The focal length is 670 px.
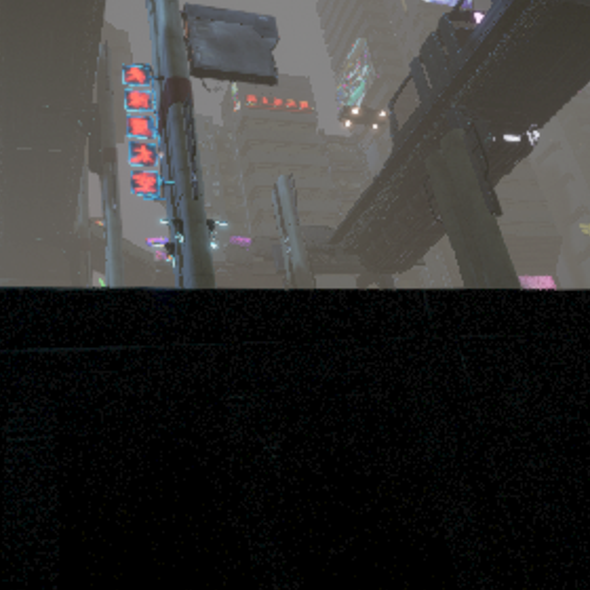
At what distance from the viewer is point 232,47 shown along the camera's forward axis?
2483 cm

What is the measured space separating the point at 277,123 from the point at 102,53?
35229 millimetres

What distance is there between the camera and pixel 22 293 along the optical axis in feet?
9.92

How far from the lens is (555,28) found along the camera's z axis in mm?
23835

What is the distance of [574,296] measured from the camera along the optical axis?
13.9 feet

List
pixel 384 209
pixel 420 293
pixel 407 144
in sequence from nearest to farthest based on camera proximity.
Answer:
pixel 420 293
pixel 407 144
pixel 384 209

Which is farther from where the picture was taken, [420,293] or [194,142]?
[194,142]

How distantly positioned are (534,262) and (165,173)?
6545 cm

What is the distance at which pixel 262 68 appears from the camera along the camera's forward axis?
24880 millimetres

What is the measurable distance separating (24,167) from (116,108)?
35759 mm

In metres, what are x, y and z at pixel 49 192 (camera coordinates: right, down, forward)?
(-17.63, -7.41, 47.43)

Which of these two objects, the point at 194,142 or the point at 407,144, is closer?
the point at 194,142

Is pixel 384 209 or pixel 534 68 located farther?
pixel 384 209

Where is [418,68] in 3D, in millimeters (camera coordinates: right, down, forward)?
(5448, -10124, 29629)

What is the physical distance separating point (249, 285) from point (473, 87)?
36094mm

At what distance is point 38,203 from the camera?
1904 inches

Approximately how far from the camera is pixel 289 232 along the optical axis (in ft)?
133

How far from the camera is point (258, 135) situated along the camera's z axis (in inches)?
2834

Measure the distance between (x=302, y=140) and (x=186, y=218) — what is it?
2238 inches

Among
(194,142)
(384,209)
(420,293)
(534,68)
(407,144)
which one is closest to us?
(420,293)

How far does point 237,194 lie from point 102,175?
33544mm

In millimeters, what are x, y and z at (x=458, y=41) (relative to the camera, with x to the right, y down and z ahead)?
(6650, -10435, 27255)

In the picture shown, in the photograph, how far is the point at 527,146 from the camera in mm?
28352
